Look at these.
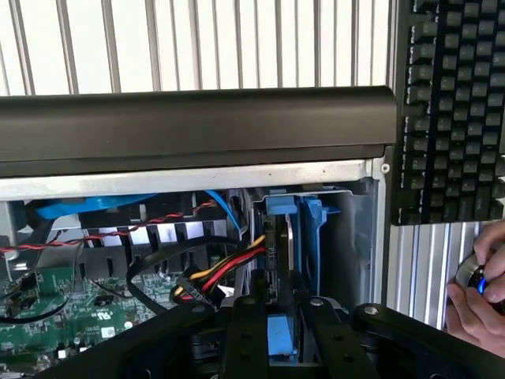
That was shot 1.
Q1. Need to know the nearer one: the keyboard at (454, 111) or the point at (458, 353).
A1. the point at (458, 353)

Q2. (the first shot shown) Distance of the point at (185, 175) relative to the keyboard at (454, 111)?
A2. 11.3 in

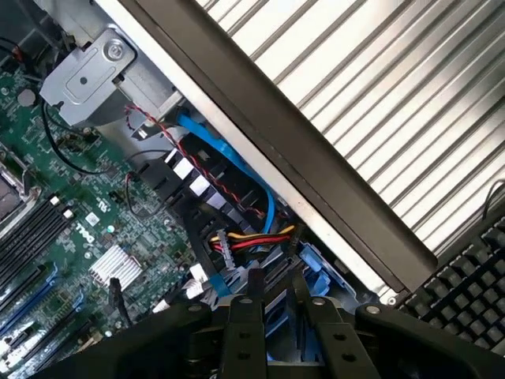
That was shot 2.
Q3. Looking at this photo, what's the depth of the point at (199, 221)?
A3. 8.2 in

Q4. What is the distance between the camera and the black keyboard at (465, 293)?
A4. 13.5 in

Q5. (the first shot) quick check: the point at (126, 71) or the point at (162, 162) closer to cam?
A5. the point at (162, 162)

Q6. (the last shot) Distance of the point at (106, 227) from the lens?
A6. 14.1 in

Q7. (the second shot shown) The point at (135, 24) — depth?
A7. 7.7 in

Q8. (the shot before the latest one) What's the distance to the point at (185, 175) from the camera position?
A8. 6.0 in

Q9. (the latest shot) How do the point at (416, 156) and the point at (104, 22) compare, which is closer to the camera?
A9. the point at (104, 22)

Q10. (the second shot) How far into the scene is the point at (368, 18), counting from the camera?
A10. 14.4 in

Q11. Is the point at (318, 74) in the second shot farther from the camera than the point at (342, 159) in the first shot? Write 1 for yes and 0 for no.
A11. 1

